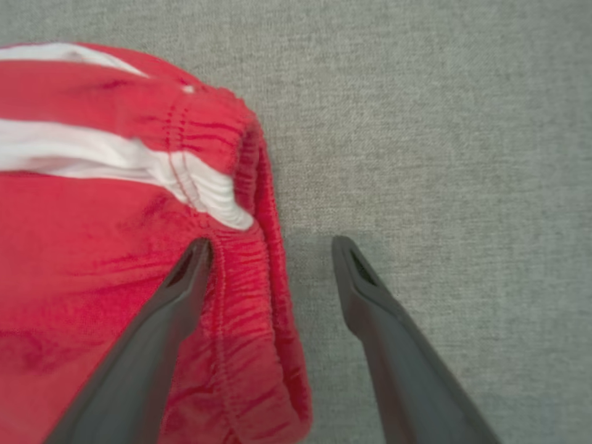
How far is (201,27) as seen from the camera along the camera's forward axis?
120mm

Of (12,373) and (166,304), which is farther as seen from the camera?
(12,373)

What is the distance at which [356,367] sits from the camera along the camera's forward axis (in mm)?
110

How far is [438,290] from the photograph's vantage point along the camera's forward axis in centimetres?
11.2

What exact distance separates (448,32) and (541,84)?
39 mm

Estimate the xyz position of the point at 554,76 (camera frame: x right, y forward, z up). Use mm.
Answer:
(96, 121, 54)

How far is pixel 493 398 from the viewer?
0.111 metres

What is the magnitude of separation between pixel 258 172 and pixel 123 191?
0.052m

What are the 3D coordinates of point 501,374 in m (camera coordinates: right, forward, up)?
(0.071, 0.111, -0.053)

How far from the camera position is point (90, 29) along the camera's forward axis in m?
0.119

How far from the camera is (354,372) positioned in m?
0.109

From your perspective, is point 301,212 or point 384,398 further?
point 301,212

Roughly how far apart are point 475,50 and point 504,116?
0.091 feet

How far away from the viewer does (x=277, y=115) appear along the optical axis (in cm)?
11.6

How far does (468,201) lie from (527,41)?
0.222ft

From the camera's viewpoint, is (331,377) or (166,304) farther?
(331,377)

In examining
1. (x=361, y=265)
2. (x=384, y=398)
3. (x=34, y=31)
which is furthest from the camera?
(x=34, y=31)

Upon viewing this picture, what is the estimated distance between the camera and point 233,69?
0.386 feet

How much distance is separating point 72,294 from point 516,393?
0.166 meters

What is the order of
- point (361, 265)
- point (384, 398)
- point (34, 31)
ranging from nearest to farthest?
point (384, 398) < point (361, 265) < point (34, 31)

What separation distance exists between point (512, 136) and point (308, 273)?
8.9 cm

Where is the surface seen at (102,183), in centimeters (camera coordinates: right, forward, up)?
(-7.3, 10.7, 1.5)

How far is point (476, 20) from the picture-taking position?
0.402ft
